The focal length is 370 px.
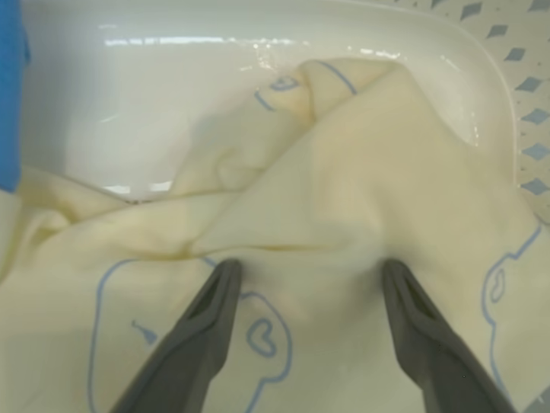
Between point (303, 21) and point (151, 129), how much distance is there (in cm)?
6.9

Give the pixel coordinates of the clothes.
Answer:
(360,180)

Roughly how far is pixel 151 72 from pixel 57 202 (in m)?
0.058

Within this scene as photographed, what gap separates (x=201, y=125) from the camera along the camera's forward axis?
0.148 meters

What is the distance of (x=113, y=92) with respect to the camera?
14.4 cm

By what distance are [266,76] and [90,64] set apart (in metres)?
0.063

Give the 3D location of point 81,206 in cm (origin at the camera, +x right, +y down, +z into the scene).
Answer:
(-7.0, 0.0, 14.1)

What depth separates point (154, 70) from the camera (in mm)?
142

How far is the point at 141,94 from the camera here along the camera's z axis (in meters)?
0.144

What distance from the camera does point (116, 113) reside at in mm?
145

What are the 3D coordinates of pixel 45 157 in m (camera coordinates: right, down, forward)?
(-0.085, -0.018, 0.147)

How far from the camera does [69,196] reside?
0.464 feet

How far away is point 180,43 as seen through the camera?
0.140 metres

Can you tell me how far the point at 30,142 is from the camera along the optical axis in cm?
14.5
